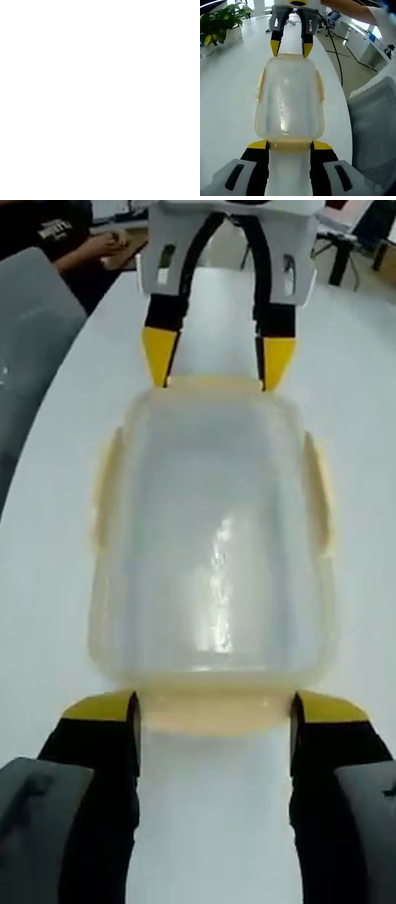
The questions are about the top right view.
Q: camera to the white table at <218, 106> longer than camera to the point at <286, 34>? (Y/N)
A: N
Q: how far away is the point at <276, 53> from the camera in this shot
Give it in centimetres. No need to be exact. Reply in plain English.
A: The depth of the point at <276, 53> is 17cm.
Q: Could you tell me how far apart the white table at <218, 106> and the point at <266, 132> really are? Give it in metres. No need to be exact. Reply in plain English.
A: The straight-line distance between the white table at <218, 106> and the point at <266, 132> is 0.19m.
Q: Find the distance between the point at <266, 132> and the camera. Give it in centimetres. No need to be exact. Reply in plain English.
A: The point at <266, 132> lies at roughly 16cm from the camera.
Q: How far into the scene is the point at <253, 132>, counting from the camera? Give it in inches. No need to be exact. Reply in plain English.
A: The point at <253, 132> sits 7in from the camera.
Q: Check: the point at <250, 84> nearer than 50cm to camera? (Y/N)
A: Y
